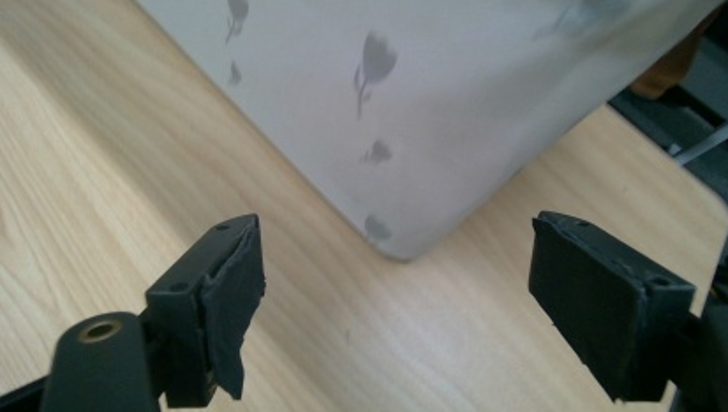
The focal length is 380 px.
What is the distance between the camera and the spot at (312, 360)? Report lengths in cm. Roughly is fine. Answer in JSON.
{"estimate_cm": 21}
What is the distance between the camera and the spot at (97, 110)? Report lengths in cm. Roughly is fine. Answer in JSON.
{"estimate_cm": 24}
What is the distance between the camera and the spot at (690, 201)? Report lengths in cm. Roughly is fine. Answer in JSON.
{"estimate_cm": 37}
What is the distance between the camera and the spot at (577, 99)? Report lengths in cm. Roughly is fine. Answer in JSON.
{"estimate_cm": 13}
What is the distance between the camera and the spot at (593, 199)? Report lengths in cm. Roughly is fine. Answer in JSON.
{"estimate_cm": 33}
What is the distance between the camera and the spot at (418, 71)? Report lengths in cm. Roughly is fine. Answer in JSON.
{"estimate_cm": 15}
